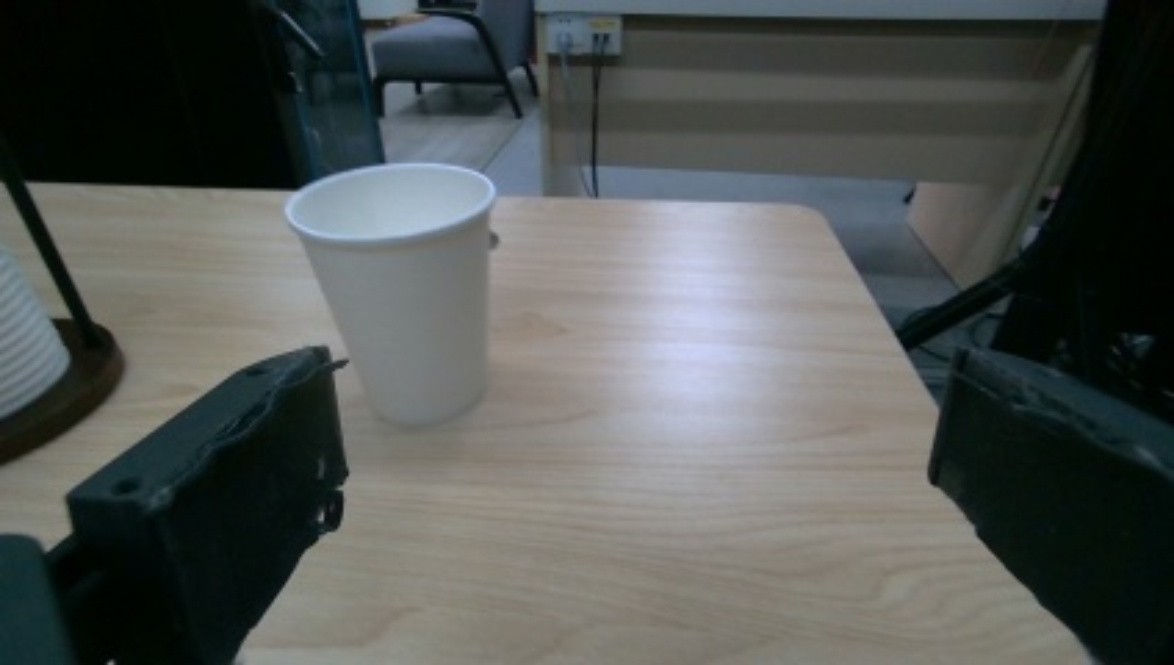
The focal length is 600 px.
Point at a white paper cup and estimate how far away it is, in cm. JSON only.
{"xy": [380, 281], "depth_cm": 20.5}
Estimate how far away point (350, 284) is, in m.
0.209
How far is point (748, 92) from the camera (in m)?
1.405
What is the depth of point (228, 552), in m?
0.061
